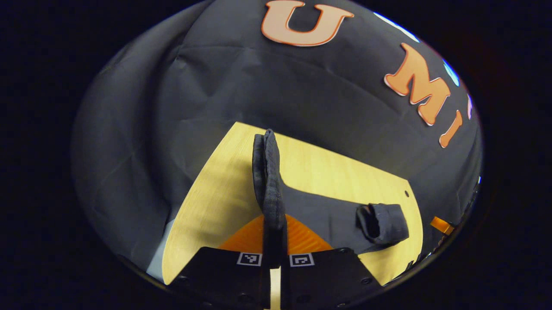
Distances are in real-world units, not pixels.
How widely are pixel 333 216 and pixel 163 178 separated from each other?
0.649 meters

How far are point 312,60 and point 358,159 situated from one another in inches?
20.57

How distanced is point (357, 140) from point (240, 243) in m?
0.562

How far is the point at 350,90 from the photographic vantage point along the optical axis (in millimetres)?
339

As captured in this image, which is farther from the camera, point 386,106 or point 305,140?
point 305,140

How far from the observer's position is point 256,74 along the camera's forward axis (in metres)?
0.357

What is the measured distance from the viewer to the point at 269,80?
1.223 feet

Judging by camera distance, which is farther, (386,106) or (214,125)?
(214,125)

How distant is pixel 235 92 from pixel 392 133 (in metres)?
0.637

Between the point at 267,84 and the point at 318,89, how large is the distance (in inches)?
6.43

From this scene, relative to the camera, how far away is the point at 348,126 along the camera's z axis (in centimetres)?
44.9

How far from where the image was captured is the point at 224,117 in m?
0.486

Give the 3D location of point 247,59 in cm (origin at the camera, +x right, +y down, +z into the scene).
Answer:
(-8.8, -34.6, 31.4)

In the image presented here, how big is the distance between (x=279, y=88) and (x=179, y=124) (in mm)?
409

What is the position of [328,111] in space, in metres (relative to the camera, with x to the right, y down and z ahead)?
(0.180, -0.179, 0.421)

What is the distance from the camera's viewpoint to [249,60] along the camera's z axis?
1.043ft

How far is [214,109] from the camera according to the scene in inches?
18.00

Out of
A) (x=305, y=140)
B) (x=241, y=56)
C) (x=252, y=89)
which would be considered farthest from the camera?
(x=305, y=140)

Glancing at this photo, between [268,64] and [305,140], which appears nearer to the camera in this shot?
[268,64]

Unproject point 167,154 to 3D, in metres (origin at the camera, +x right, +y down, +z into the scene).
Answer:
(-0.450, -0.015, 0.443)

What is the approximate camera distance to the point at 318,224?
20.4 centimetres

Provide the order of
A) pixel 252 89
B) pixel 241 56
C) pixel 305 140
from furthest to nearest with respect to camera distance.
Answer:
pixel 305 140 > pixel 252 89 > pixel 241 56

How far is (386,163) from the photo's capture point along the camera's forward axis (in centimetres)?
54.9
